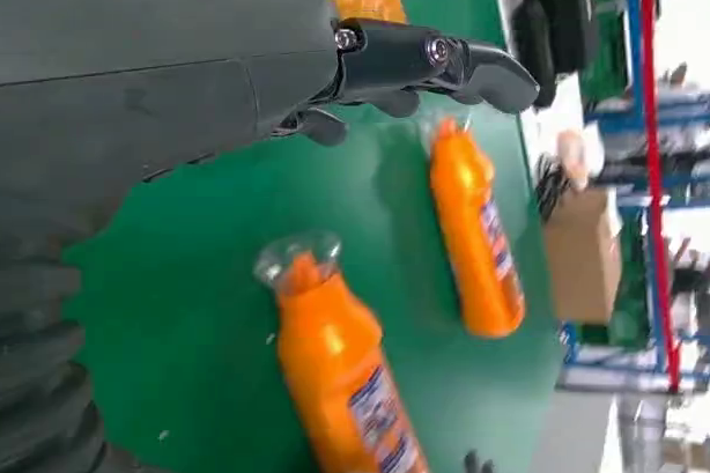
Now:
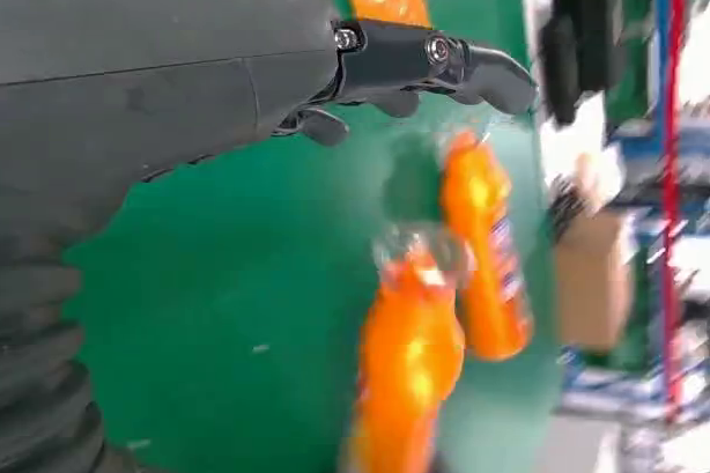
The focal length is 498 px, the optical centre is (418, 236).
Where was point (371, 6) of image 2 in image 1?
[349, 1]
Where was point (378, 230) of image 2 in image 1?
[371, 220]
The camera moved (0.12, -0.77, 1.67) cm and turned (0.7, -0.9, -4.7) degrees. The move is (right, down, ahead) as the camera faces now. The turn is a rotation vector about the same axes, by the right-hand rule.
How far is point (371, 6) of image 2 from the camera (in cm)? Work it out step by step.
Same point in image 1: (349, 1)
Lens distortion: small
Corrected for the turn = (349, 1) rotated by (-0.7, 0.9, 4.7) degrees = (376, 4)
Parallax in x = 376 - 371 = 5 px, too small to triangulate
Depth ≈ 42.1 cm
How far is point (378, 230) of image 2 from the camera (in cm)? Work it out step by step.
Same point in image 1: (371, 220)
Lens distortion: small
Corrected for the turn = (371, 220) rotated by (-0.7, 0.9, 4.7) degrees = (380, 223)
Parallax in y = 223 - 230 = -7 px, too small to triangulate
Depth ≈ 46.1 cm
